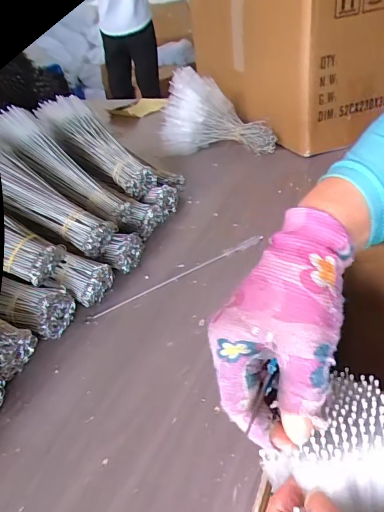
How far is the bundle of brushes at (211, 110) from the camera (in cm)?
76.0
